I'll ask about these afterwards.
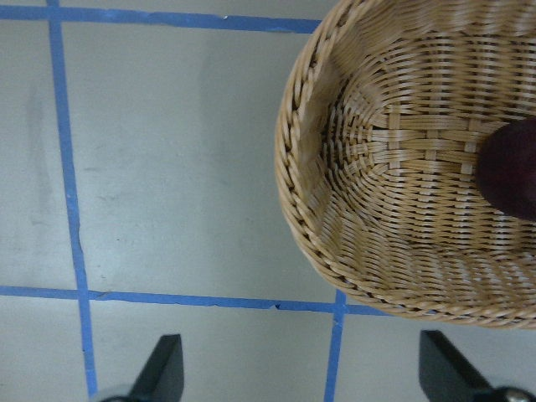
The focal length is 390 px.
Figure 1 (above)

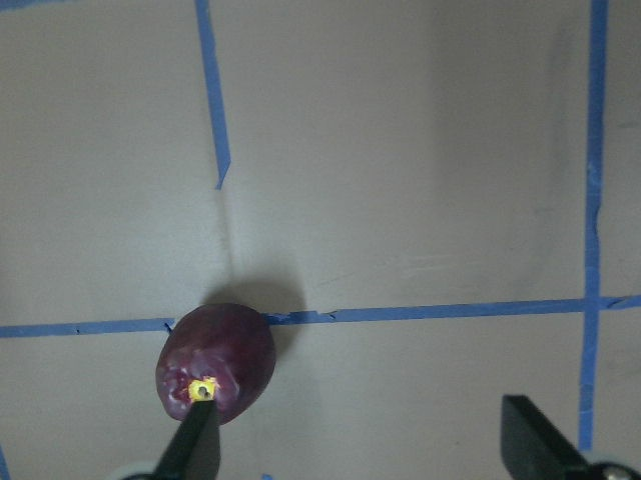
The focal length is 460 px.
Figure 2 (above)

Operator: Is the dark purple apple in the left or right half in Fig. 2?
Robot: left
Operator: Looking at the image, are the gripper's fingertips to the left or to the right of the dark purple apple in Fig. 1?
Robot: left
